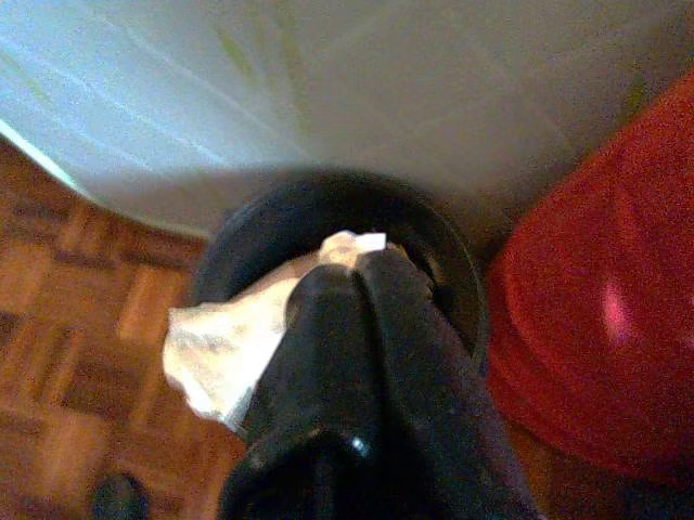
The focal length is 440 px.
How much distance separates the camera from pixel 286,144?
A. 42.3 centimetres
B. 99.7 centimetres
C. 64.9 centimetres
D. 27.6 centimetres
A
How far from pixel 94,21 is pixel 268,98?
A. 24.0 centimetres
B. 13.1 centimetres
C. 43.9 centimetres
B
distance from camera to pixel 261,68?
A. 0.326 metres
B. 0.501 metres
A
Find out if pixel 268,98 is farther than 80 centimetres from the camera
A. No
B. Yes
A
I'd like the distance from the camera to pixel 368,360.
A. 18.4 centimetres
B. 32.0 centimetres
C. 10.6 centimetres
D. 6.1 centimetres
D
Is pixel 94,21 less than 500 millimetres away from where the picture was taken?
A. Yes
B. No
A
